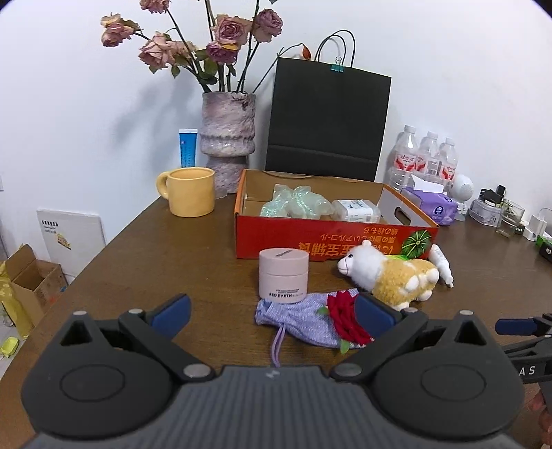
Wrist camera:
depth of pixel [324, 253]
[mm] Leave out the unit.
375
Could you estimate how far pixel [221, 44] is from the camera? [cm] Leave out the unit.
37.1
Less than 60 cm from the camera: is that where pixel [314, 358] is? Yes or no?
yes
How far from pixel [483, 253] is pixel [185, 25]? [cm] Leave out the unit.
96.0
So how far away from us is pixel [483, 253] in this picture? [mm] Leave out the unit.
459
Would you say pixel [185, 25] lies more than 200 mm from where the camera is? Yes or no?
yes
